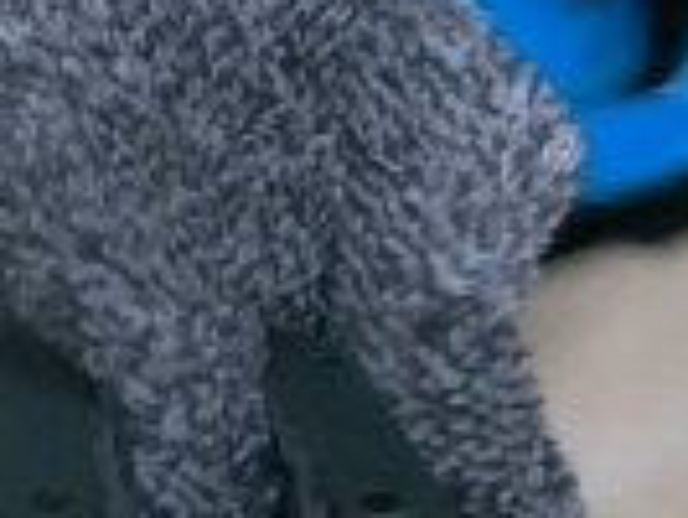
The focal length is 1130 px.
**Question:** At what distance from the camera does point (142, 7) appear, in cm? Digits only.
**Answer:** 9.0

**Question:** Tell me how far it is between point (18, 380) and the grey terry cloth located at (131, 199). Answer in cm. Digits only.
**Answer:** 1.6

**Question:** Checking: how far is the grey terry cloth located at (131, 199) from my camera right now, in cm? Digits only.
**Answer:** 8.5

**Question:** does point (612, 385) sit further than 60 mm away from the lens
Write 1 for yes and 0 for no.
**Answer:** 1

